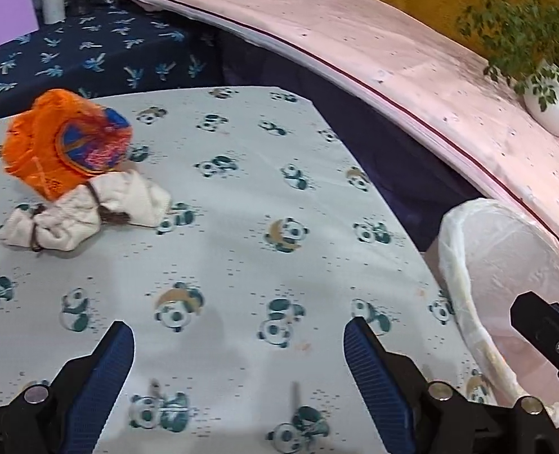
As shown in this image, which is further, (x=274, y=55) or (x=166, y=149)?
(x=274, y=55)

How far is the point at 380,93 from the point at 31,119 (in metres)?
0.40

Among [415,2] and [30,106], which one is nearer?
[30,106]

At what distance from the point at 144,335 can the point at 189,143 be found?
7.69 inches

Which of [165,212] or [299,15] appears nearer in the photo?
[165,212]

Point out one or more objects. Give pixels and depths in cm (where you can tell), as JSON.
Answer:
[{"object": "pink-covered shelf", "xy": [432, 67], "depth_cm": 56.9}, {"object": "potted plant", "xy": [557, 101]}, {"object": "crumpled white tissue", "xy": [83, 215], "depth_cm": 21.6}, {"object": "panda-print table", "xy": [235, 258], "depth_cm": 25.0}, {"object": "orange crumpled wrapper", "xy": [66, 140], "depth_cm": 20.8}]

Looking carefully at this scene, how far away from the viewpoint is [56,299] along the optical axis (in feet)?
0.65

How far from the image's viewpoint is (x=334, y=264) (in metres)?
0.27

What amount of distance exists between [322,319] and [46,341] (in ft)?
0.61

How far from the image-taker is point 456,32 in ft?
2.76

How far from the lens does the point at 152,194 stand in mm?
255

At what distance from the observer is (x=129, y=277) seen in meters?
0.22

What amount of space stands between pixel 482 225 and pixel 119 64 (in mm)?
635

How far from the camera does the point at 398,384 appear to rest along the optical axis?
0.08 m

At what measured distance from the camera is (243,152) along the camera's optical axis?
33.1cm

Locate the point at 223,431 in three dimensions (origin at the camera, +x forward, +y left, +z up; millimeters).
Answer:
(172, 29, -118)

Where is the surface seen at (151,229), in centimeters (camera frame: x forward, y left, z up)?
(25.2, 9.8, -0.2)

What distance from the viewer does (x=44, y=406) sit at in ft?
0.19
